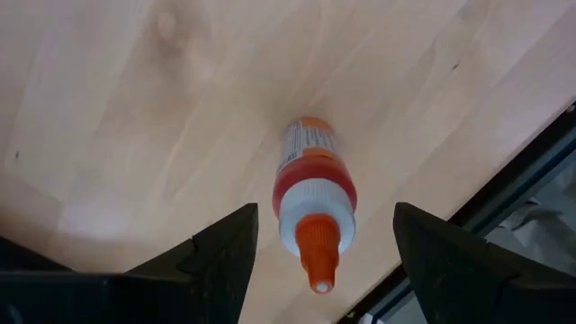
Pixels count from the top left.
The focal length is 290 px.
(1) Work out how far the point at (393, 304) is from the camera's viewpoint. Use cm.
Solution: around 23.7 centimeters
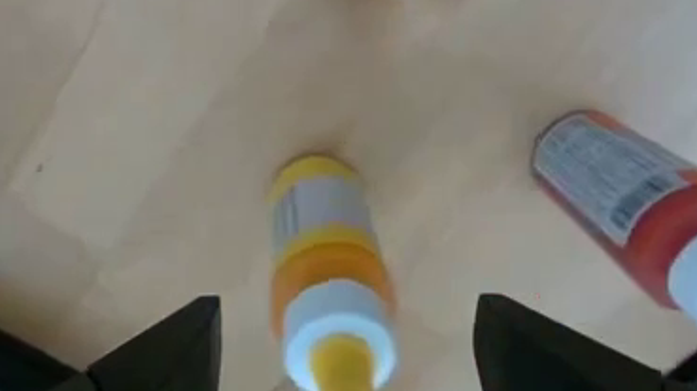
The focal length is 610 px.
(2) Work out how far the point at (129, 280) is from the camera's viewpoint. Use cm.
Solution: around 23.7 centimeters
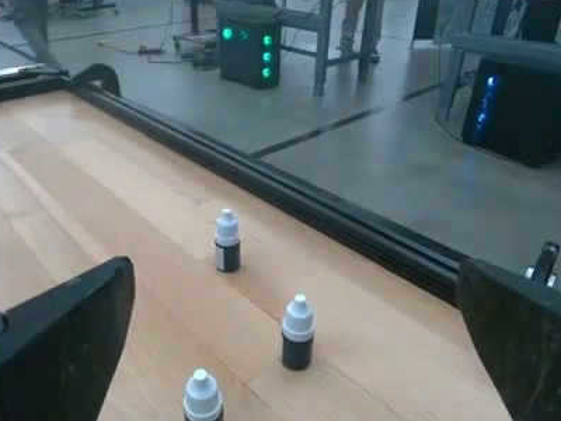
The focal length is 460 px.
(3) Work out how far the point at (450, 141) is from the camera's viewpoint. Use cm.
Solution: around 219.5 centimeters
